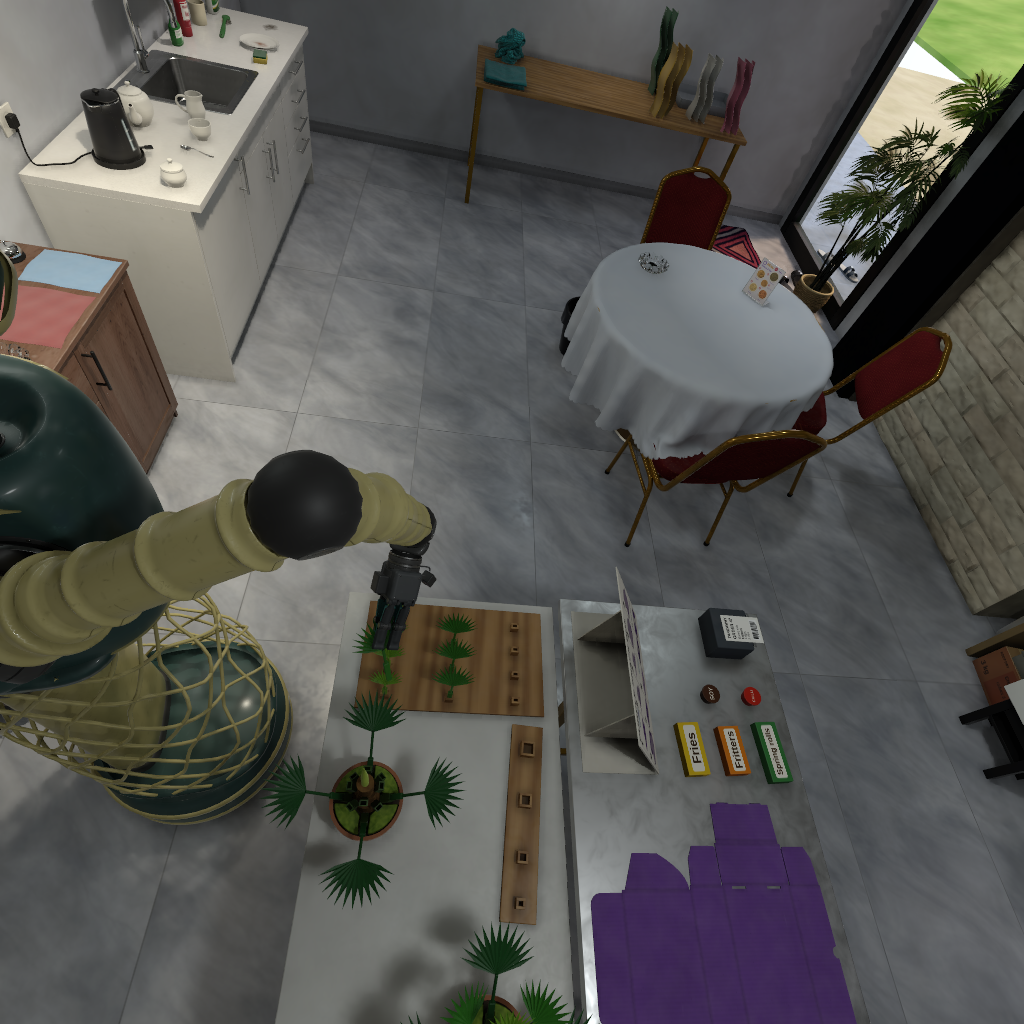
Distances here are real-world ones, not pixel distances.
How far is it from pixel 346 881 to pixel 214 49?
152.08 inches

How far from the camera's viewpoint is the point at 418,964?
1.15m

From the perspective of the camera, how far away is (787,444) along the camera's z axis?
2.02 meters

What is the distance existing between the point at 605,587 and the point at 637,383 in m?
0.93

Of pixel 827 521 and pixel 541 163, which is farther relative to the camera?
pixel 541 163

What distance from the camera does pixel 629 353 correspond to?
2.45 metres

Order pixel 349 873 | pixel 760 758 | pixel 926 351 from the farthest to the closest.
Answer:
pixel 926 351
pixel 760 758
pixel 349 873

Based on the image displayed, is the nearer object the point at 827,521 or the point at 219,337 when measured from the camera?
the point at 219,337

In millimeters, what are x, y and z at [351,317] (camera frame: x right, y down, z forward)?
(-944, -1144, 3364)

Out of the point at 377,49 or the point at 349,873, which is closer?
the point at 349,873

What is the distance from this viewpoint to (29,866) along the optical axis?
1.69 meters

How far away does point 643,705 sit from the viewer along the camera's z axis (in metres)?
1.36

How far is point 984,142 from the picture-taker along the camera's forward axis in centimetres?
325.4

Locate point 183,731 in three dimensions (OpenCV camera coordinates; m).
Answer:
(-1.018, 0.680, 1.773)

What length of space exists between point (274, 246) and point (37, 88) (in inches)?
49.16

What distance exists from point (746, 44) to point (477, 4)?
6.383ft

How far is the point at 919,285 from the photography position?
3.28 metres

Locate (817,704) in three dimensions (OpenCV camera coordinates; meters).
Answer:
(1.330, 0.838, 2.489)

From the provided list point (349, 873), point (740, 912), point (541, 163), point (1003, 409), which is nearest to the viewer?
point (349, 873)

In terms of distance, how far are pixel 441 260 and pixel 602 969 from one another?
3.84m

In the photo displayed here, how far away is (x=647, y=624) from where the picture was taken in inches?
64.35

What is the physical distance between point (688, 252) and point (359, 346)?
1.86 meters

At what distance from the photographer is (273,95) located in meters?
3.03
